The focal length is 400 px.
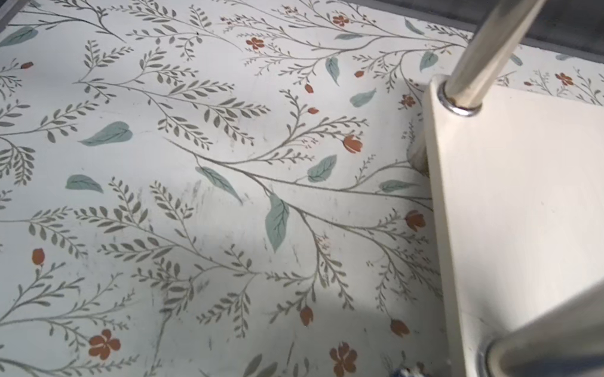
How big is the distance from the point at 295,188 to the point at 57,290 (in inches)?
5.87

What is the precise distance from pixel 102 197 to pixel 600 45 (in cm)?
54.5

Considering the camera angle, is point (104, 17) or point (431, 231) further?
point (104, 17)

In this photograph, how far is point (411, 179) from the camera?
30.2 cm

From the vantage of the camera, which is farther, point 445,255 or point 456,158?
point 456,158

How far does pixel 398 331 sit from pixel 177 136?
19.5cm

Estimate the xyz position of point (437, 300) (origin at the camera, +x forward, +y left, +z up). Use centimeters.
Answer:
(25.4, -8.8, -6.8)

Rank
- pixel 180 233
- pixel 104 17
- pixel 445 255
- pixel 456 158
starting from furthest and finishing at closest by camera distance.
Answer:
pixel 104 17 → pixel 180 233 → pixel 456 158 → pixel 445 255

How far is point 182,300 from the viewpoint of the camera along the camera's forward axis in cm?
23.8

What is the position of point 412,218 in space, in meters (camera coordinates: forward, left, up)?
(0.284, -0.080, -0.020)

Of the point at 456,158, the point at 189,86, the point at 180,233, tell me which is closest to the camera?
the point at 456,158

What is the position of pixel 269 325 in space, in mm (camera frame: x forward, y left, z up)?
(236, 18, -74)

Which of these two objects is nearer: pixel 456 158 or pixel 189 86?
pixel 456 158

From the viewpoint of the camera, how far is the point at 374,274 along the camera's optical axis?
0.259 m

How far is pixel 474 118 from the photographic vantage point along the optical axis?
0.251 meters

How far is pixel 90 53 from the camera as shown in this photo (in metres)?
0.328

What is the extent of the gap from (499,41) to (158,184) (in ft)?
0.736

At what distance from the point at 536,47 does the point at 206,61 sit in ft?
1.160

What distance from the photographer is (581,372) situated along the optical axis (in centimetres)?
12.5

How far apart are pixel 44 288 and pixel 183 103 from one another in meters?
0.146

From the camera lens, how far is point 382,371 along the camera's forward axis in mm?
228

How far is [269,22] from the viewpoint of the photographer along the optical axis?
14.83 inches

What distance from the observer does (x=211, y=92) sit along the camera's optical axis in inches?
12.70
